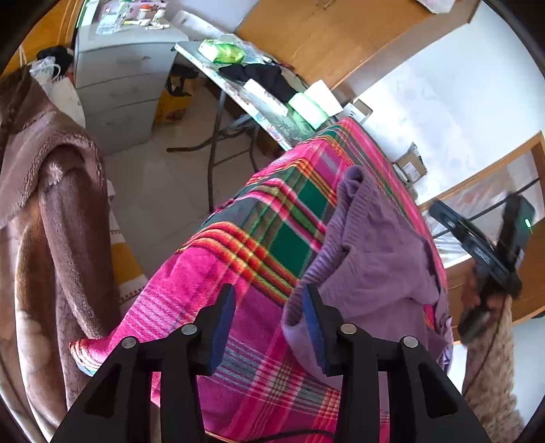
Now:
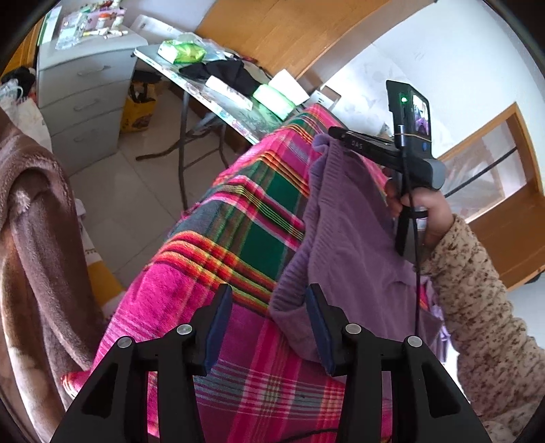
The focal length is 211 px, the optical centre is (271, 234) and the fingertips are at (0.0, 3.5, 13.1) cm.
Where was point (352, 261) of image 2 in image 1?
[368, 269]
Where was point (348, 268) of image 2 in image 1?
[364, 276]
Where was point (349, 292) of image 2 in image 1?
[362, 298]
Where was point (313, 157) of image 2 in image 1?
[343, 169]
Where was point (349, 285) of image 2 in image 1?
[364, 294]
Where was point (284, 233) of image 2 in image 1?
[310, 236]
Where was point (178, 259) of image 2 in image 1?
[214, 245]
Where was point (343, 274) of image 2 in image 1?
[359, 283]
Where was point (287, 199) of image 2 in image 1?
[316, 205]
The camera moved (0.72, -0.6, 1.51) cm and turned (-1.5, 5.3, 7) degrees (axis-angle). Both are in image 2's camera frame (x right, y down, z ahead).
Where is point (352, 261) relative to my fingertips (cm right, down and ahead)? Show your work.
Match in image 1: (368, 269)
Lens distortion: small
Corrected for the turn = (368, 269) rotated by (1.5, -5.3, -7) degrees = (348, 252)
Parallax in y = 252 - 261 = -9 px, too small to triangulate
Estimated depth ~ 18.6 cm
Right of the camera ~ 7.5 cm
Down from the camera ~ 2.5 cm
Offset = (right, down, depth) - fingertips = (7.5, 2.5, 18.6) - (0.0, 3.5, 13.1) = (7.5, -1.0, 5.5) cm
Between the fingers? no
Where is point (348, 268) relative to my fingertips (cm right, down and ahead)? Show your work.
Match in image 1: (364, 276)
Lens distortion: small
Corrected for the turn = (364, 276) rotated by (1.5, -5.3, -7) degrees = (345, 259)
Parallax in y = 259 - 268 = -9 px, too small to triangulate
Estimated depth ~ 18.3 cm
Right of the camera ~ 7.1 cm
Down from the camera ~ 3.2 cm
Offset = (right, down, depth) - fingertips = (7.1, 3.2, 18.3) - (0.0, 3.5, 13.1) = (7.1, -0.3, 5.2) cm
Between the fingers? no
